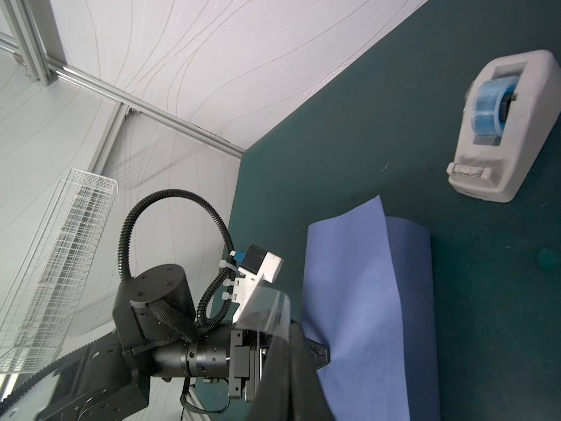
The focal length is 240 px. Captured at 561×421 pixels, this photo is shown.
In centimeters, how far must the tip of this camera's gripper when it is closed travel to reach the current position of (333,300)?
16.9

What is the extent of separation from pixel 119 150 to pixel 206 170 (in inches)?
10.08

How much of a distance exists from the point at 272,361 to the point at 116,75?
816mm

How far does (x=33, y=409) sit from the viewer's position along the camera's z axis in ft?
0.74

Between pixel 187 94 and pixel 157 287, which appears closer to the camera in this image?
pixel 157 287

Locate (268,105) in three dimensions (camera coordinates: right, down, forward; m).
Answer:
(-0.031, -0.277, 0.655)

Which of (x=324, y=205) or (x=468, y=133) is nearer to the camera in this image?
(x=468, y=133)

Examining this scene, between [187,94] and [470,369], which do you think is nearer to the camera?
[470,369]

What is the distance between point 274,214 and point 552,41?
48.0 centimetres

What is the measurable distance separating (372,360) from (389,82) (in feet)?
1.23

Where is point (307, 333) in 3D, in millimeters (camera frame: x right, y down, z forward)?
(31, 128, 266)

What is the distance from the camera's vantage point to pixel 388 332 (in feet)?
0.65

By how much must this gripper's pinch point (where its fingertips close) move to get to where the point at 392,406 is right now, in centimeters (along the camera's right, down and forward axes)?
(8.6, 9.4, 8.8)

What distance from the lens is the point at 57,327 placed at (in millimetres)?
562

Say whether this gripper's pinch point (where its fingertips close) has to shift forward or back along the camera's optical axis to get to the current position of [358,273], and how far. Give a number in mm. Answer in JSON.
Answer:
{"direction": "forward", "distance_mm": 137}

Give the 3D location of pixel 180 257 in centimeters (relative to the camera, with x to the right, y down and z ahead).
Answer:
(-31.0, 13.6, 74.8)

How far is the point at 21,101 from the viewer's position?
1.901 ft

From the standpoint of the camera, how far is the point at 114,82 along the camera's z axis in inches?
26.17

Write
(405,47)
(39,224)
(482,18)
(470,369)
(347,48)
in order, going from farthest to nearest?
1. (39,224)
2. (347,48)
3. (405,47)
4. (482,18)
5. (470,369)

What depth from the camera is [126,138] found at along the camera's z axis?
70.4 centimetres

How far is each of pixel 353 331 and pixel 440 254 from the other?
0.12m

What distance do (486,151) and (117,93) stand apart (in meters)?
0.86

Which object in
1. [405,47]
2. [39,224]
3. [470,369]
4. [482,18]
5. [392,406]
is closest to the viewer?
[392,406]

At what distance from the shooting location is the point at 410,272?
0.22 metres

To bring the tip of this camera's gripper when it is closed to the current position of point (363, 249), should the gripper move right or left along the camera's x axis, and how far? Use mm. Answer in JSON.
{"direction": "right", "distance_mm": 82}

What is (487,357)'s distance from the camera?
20.2cm

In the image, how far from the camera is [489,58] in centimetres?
25.9
